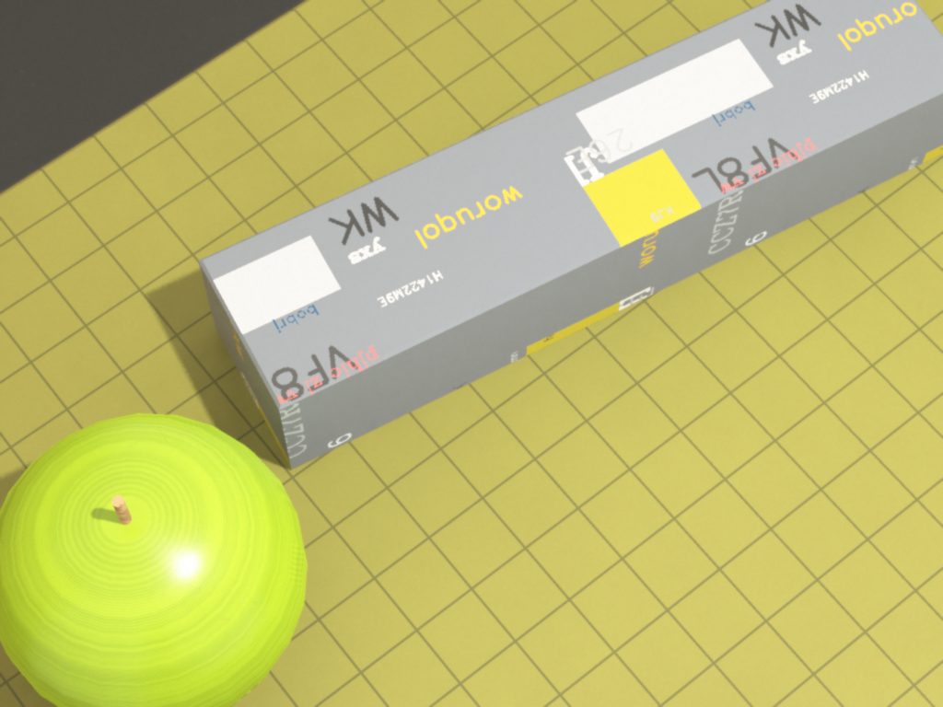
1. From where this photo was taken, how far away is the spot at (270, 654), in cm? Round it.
around 42 cm
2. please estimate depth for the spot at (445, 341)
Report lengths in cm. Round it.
around 45 cm
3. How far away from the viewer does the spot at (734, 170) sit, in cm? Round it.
around 47 cm
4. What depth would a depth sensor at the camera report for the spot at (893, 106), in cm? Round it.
around 48 cm
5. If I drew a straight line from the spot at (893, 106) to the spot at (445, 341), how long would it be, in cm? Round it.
around 13 cm
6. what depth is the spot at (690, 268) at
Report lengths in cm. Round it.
around 49 cm
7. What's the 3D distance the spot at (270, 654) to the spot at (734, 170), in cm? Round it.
around 16 cm
